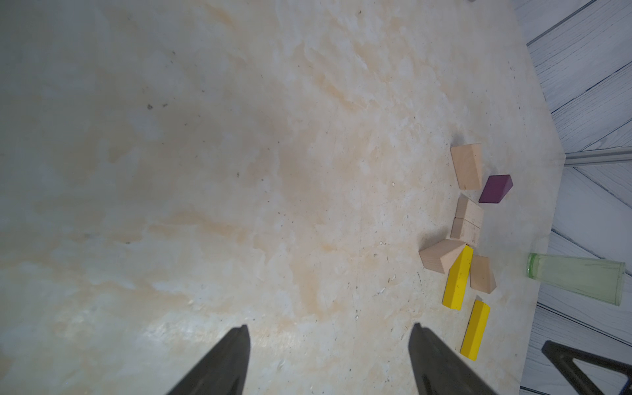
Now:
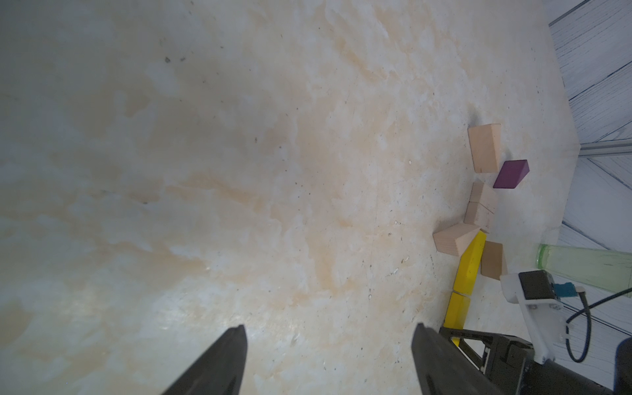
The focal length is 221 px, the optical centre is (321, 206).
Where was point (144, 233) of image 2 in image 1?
[127, 272]
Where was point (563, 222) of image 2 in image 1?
[552, 230]
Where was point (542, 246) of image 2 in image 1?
[532, 255]
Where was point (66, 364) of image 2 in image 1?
out of view
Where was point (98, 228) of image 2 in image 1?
[81, 271]
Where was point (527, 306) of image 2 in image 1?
moved
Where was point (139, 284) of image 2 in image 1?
[121, 322]
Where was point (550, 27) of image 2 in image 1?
[528, 46]
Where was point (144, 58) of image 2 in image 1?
[127, 107]
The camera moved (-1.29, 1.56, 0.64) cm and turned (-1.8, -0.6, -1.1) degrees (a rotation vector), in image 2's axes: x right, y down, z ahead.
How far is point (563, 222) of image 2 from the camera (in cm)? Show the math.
Same point in image 1: (552, 230)
Lens distortion: small
Without the rotation = (552, 230) rotated by (1.8, 0.6, 1.1) degrees = (556, 228)
Disparity in x = 556 − 563 = -7 px, too small to triangulate
Depth by eye ≈ 64.3 cm
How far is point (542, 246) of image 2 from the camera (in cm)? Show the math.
Same point in image 1: (532, 255)
Lens distortion: small
Without the rotation = (532, 255) rotated by (1.8, 0.6, 1.1) degrees = (534, 252)
Disparity in x = 534 − 542 = -8 px, too small to triangulate
Depth by eye ≈ 52.6 cm
